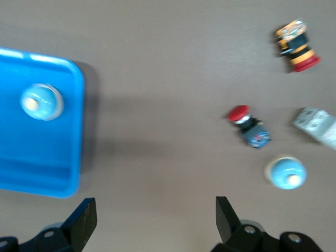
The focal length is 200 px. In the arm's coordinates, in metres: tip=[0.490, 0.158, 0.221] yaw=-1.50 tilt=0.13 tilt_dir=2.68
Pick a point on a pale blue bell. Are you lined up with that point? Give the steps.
Pale blue bell: pixel (41, 101)
Going straight down, the gripper lands at: (170, 131)
Error right in the image ~ -0.215 m
Error up in the image ~ 0.063 m
Image right, in the arm's axes = (cos(yaw), sin(yaw)) = (cos(-1.50), sin(-1.50)) = (0.071, -0.997)
Image up, in the arm's axes = (-sin(yaw), cos(yaw)) = (0.997, 0.071)
Move = error right * image right + error up * image up = -0.215 * (0.071, -0.997) + 0.063 * (0.997, 0.071) = (0.048, 0.219) m
Goal = tip + move = (0.490, 0.158) + (0.048, 0.219) = (0.538, 0.377) m
Length of the move = sqrt(0.048**2 + 0.219**2) = 0.224 m
Lined up (within 0.02 m)? 0.224 >= 0.02, so no
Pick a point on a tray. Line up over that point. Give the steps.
Tray: pixel (31, 173)
Going straight down, the gripper lands at: (170, 131)
Error right in the image ~ -0.286 m
Error up in the image ~ -0.088 m
Image right, in the arm's axes = (cos(yaw), sin(yaw)) = (cos(-1.50), sin(-1.50)) = (0.071, -0.997)
Image up, in the arm's axes = (-sin(yaw), cos(yaw)) = (0.997, 0.071)
Move = error right * image right + error up * image up = -0.286 * (0.071, -0.997) + (-0.088) * (0.997, 0.071) = (-0.108, 0.279) m
Goal = tip + move = (0.490, 0.158) + (-0.108, 0.279) = (0.382, 0.437) m
Length of the move = sqrt((-0.108)**2 + 0.279**2) = 0.299 m
Lined up to begin with (within 0.02 m)? 0.299 >= 0.02, so no
